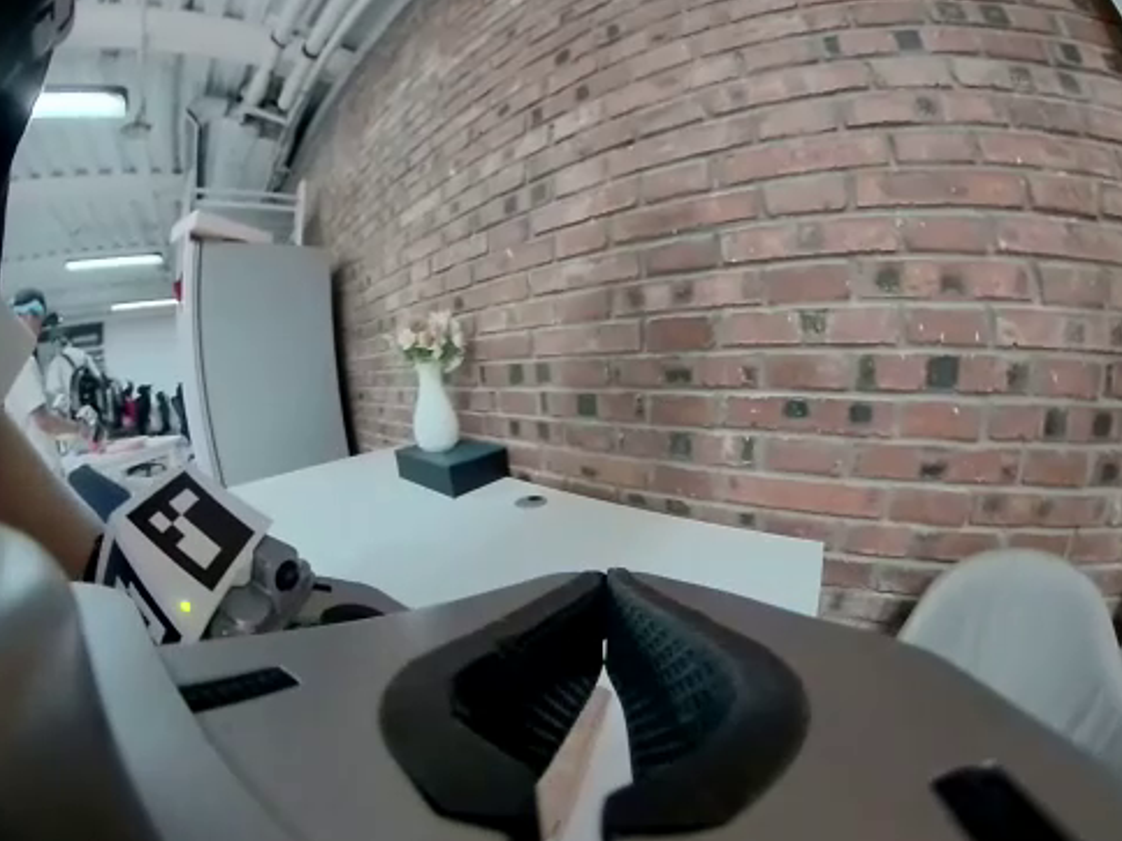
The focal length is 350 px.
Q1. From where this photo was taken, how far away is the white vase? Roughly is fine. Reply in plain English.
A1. From the viewpoint of this photo, the white vase is 761 mm away.

